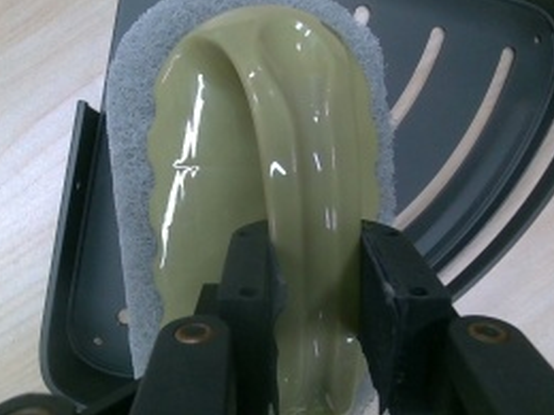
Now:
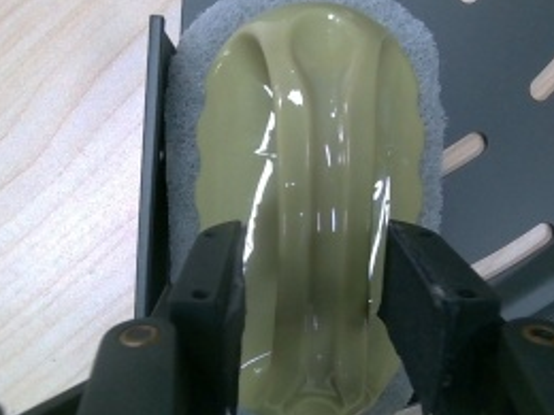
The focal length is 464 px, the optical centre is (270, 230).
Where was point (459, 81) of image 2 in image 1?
hidden
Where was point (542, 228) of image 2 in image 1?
hidden
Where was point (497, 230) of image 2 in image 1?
hidden
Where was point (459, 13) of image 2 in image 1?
hidden
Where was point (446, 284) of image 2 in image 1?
on the gripper
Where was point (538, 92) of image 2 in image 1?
hidden
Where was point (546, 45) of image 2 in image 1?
hidden
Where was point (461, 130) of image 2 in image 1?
hidden
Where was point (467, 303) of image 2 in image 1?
on the gripper
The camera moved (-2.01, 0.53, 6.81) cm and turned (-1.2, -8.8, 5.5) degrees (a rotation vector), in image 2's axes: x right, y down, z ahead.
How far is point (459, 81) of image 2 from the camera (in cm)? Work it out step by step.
Same point in image 1: hidden, so can't triangulate
Estimated depth ≈ 15.4 cm
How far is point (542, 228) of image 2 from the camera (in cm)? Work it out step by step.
Same point in image 1: hidden, so can't triangulate
Estimated depth ≈ 16.1 cm
